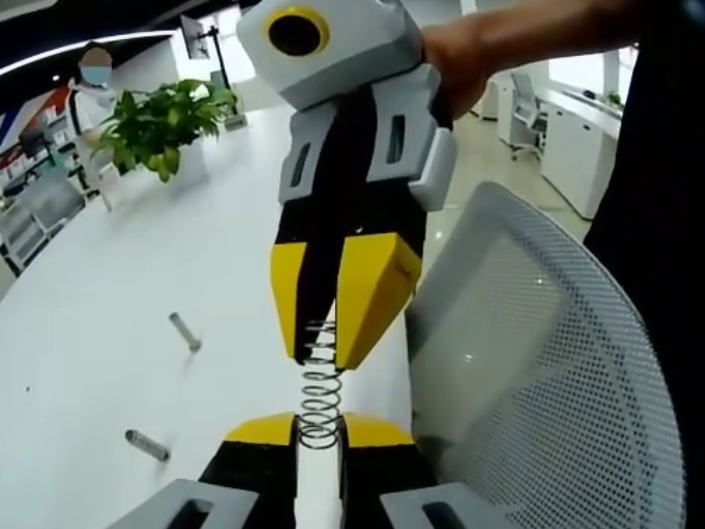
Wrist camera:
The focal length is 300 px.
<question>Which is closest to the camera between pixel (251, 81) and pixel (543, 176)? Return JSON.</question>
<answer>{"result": "pixel (543, 176)"}</answer>
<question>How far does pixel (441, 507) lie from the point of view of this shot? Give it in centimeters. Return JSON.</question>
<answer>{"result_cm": 4.8}</answer>
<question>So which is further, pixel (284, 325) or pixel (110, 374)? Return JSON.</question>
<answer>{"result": "pixel (110, 374)"}</answer>
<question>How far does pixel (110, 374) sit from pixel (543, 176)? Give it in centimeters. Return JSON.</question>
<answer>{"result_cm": 309.5}</answer>
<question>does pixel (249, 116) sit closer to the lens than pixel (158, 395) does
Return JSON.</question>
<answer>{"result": false}</answer>
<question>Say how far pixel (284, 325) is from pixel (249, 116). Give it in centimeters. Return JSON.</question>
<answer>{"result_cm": 176.0}</answer>
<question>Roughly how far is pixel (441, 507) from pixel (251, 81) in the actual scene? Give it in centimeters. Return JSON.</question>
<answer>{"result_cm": 573.2}</answer>
